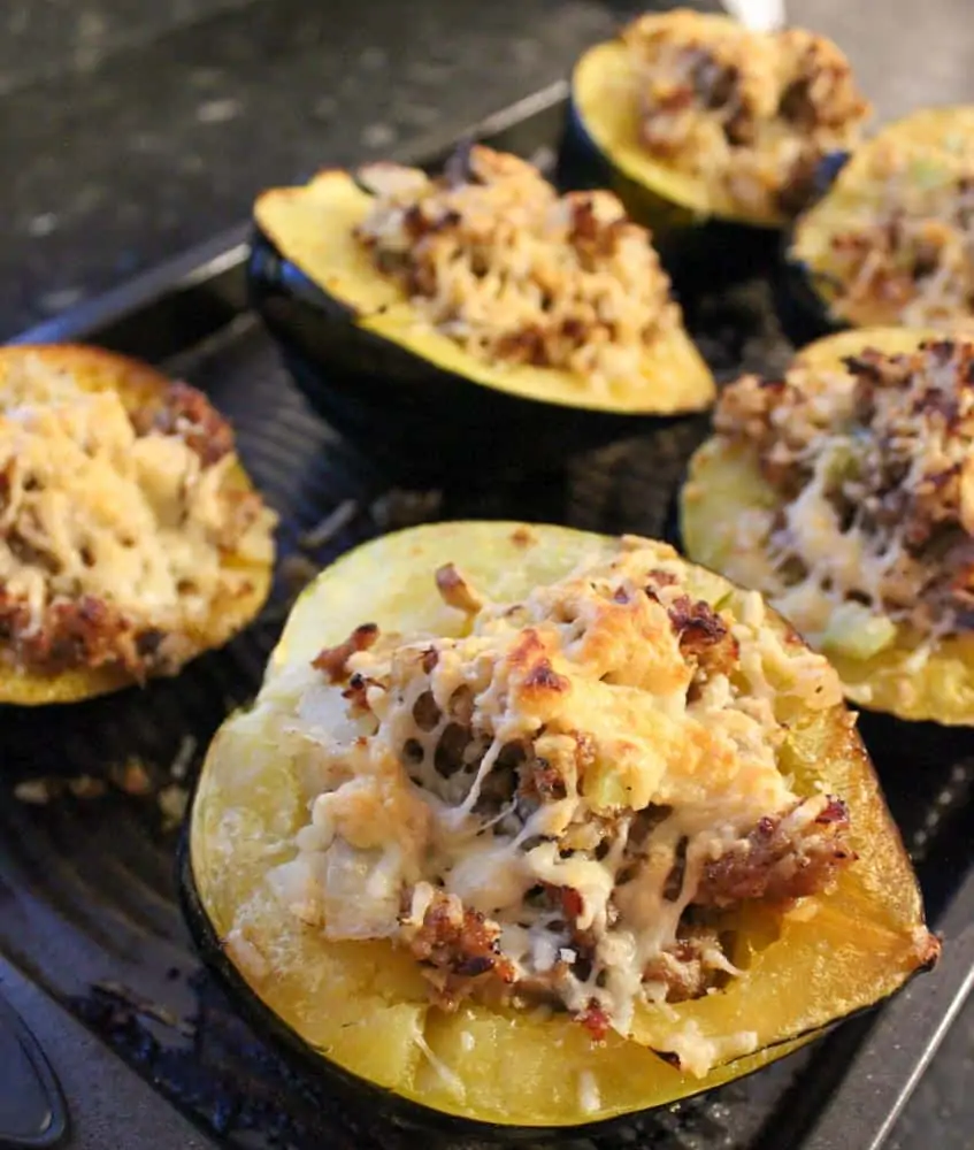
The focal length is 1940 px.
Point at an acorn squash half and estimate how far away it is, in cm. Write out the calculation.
Location: (509, 1045)
Endpoints: (193, 815), (895, 988)
Apparent size = √((895 − 193)² + (988 − 815)²) = 723 px
Actual size ≈ 11.9 cm
Depth = focal length × actual size ÷ apparent size = 1940 × 11.9 ÷ 723 = 31.9 cm
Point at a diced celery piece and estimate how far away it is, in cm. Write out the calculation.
Location: (858, 631)
Endpoints: (826, 630), (895, 633)
Apparent size = √((895 − 826)² + (633 − 630)²) = 69 px
Actual size ≈ 1.4 cm
Depth = focal length × actual size ÷ apparent size = 1940 × 1.4 ÷ 69 = 39.4 cm
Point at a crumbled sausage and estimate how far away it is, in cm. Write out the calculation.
Location: (780, 860)
Endpoints: (693, 897), (848, 828)
Apparent size = √((848 − 693)² + (897 − 828)²) = 170 px
Actual size ≈ 2.7 cm
Depth = focal length × actual size ÷ apparent size = 1940 × 2.7 ÷ 170 = 30.8 cm
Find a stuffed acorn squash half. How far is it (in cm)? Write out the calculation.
Location: (545, 833)
Endpoints: (194, 804), (907, 867)
Apparent size = √((907 − 194)² + (867 − 804)²) = 716 px
Actual size ≈ 11.7 cm
Depth = focal length × actual size ÷ apparent size = 1940 × 11.7 ÷ 716 = 31.7 cm
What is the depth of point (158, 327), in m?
0.492
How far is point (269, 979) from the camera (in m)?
0.315
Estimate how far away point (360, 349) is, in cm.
43.6
